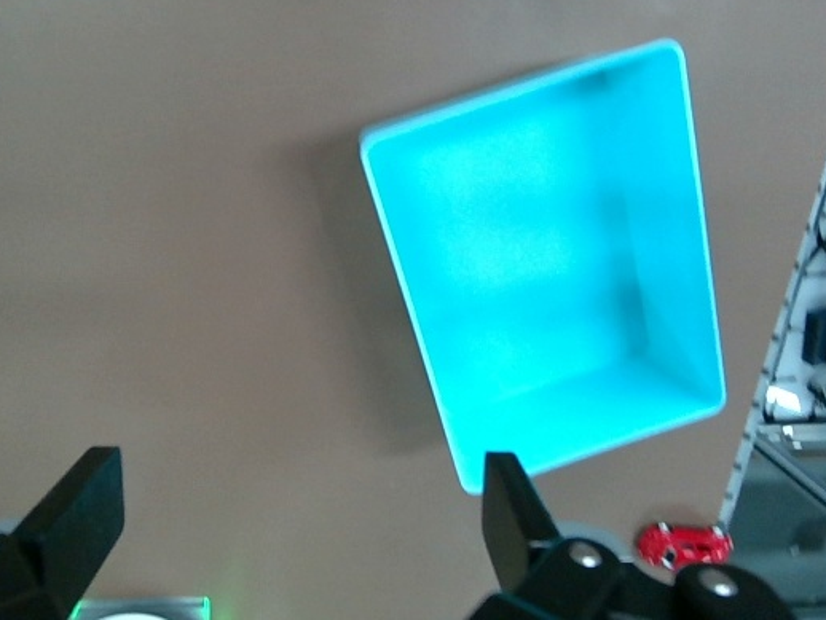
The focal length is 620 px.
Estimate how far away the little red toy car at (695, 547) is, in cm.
71.4
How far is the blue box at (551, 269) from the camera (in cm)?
51.7
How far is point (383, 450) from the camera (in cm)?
62.6
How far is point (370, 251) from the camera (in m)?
0.561
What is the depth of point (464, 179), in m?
0.549
